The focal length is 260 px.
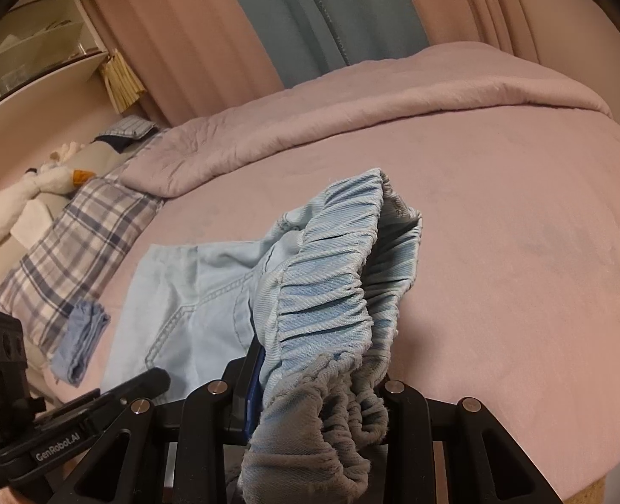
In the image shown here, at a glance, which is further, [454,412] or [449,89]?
[449,89]

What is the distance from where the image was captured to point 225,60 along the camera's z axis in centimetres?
108.8

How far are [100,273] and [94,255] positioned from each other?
0.200 ft

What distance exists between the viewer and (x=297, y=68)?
1109mm

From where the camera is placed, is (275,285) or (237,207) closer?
(275,285)

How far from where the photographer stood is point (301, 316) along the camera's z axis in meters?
0.083

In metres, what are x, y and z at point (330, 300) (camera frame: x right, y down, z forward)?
(0.006, 0.015, 0.081)

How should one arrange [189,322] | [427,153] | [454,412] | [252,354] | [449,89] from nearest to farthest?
[454,412] < [252,354] < [189,322] < [427,153] < [449,89]

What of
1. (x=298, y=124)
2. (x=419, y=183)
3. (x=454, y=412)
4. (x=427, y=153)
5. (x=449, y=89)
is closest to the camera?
(x=454, y=412)

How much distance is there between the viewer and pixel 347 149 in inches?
20.84

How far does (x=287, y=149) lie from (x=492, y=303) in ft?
2.051

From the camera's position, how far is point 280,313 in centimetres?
8.5

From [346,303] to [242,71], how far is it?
149.8 centimetres

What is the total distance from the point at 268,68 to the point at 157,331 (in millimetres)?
1414

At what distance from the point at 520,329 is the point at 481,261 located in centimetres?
8.3

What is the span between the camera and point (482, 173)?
314mm

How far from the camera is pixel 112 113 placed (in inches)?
44.52

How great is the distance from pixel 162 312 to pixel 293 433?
0.538ft

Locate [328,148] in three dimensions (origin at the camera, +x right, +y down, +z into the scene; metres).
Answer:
(0.042, -0.238, 0.572)

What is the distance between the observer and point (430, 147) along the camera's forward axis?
0.417m

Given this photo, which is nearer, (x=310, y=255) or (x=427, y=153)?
(x=310, y=255)

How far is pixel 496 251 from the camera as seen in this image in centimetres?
22.3

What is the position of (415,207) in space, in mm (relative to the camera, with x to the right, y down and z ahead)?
(136, -60, 320)
